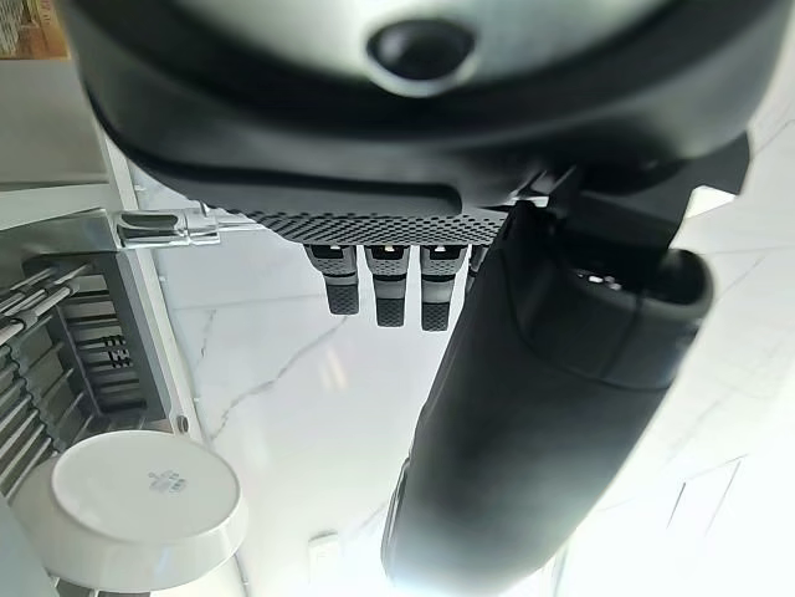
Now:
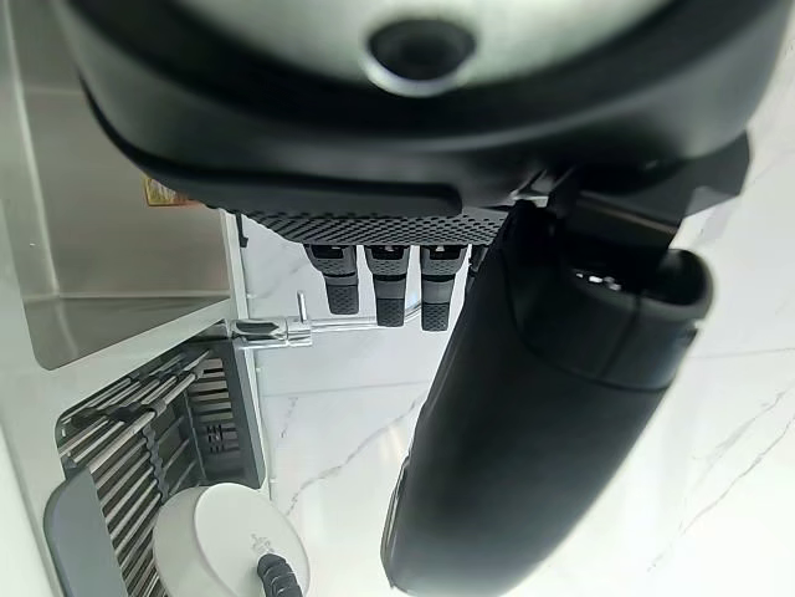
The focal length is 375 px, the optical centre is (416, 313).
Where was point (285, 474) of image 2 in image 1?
[210, 392]
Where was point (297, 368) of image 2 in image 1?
[213, 278]
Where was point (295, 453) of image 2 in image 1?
[220, 369]
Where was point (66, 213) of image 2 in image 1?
out of view
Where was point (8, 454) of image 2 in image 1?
out of view
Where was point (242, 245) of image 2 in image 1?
hidden
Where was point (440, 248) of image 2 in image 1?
on the gripper
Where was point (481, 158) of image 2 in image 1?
on the gripper
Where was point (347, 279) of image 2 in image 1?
on the gripper
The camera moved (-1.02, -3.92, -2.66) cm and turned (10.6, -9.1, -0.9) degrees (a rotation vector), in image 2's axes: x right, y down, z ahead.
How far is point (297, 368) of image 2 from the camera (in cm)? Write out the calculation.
In image 1: (213, 278)
Lens distortion: small
Without the rotation = (213, 278) rotated by (-10.6, 9.1, 0.9) degrees = (285, 345)
Parallax in y = 345 - 368 = -23 px
Pixels from centre = 345 - 313 = 32 px
Depth = (focal length · move down - pixels from centre · move ahead) / parallax = (375 · (-3.92) - 32 · (-2.66)) / (-23) = (-1470 - (-85.12)) / (-23) = -1384.88 / (-23) = 60.2 cm
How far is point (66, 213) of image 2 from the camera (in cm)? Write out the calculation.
In image 1: out of view, so can't triangulate
Depth by eye ≈ 40.5 cm
